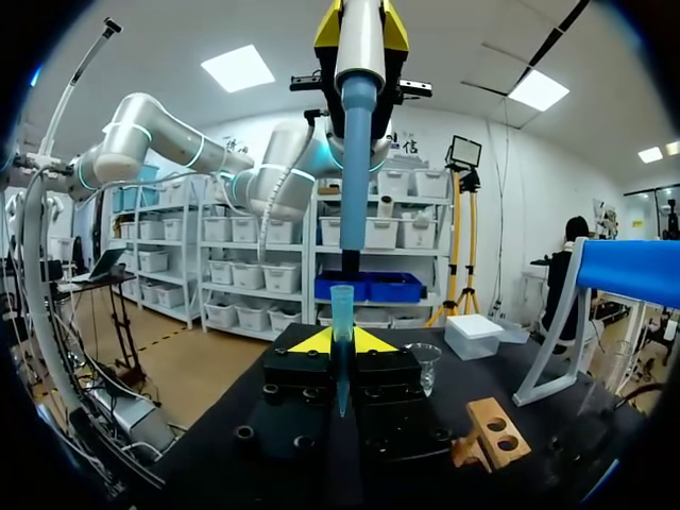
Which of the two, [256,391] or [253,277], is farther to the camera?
[253,277]

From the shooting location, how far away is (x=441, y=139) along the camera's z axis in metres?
2.171

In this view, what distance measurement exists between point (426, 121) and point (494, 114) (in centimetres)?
95.2

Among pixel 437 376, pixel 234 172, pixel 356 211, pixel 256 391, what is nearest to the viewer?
pixel 356 211

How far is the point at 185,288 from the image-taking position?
192.3 centimetres

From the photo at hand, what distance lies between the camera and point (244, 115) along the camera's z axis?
2366mm

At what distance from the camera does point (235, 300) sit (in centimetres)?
218.2

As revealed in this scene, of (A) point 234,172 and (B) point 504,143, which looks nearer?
(A) point 234,172

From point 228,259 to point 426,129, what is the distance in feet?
8.999

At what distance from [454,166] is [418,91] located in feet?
5.326

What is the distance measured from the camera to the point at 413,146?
86.74 inches

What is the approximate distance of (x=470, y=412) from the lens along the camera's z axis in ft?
0.512

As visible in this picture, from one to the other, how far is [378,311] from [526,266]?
1967 mm

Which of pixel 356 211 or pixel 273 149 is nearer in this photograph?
pixel 356 211

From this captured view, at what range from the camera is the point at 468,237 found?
6.935 ft

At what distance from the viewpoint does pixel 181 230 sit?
6.421 ft

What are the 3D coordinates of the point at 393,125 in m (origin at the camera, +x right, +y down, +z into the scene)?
(0.556, -1.374, 2.220)

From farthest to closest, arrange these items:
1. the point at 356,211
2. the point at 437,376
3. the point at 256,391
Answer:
the point at 437,376 > the point at 256,391 > the point at 356,211

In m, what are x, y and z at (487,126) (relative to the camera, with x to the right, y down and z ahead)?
(1.799, -1.523, 2.095)

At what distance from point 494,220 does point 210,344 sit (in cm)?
324.4

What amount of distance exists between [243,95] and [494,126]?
3.079 m

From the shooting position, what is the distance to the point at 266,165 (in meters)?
0.338

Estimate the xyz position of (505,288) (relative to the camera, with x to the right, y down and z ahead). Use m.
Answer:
(1.894, 0.478, 2.113)
